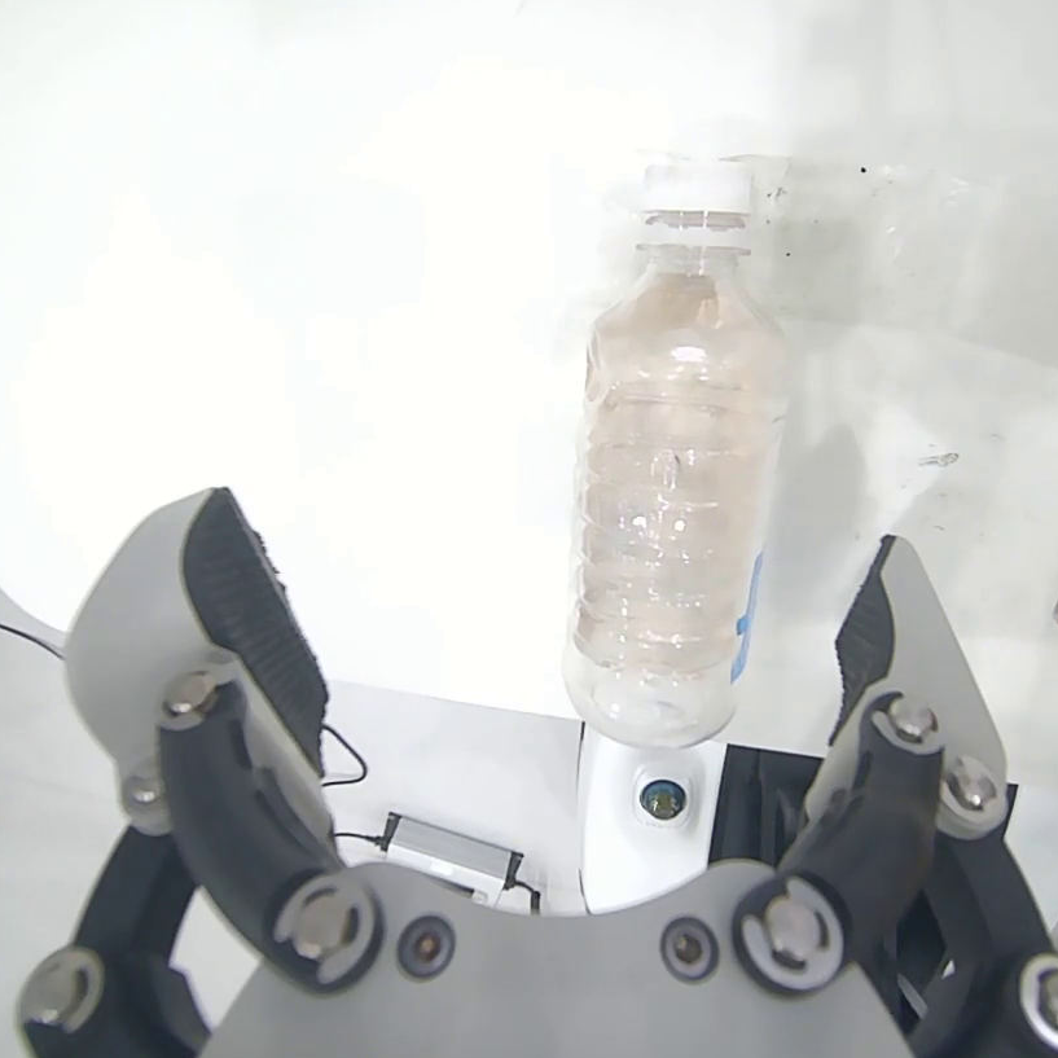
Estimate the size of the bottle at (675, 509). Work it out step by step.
Physical size ≈ 17.7 cm
Opposite edges: (654, 747), (707, 164)
Size in the image = sqrt((707 - 654)^2 + (747 - 164)^2) = 585 px
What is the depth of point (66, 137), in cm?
20.9
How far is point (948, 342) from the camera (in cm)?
20.3
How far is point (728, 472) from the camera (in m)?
0.178
